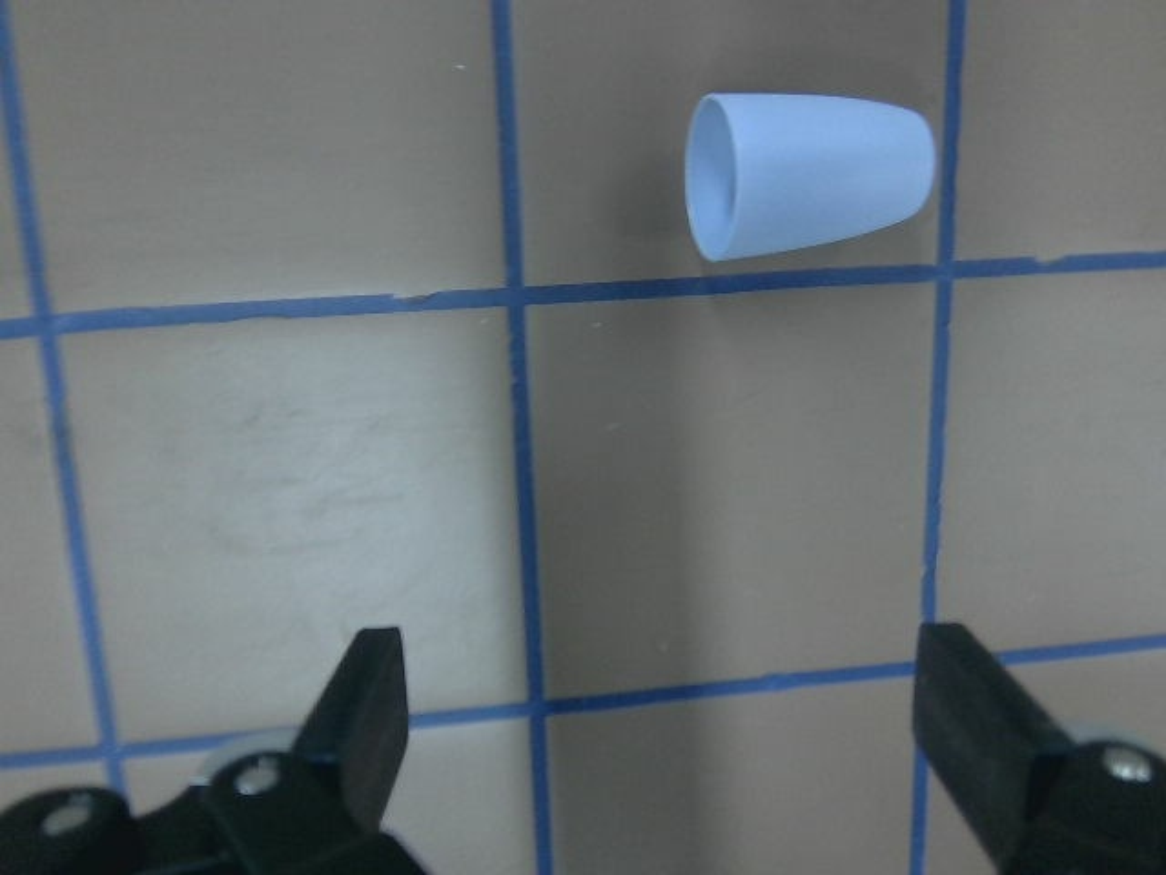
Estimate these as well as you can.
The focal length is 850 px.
End to end, the cup near 787,172 spans about 12.0 cm.
A grasp on the cup near 787,172 requires a jaw opening of about 6.9 cm.
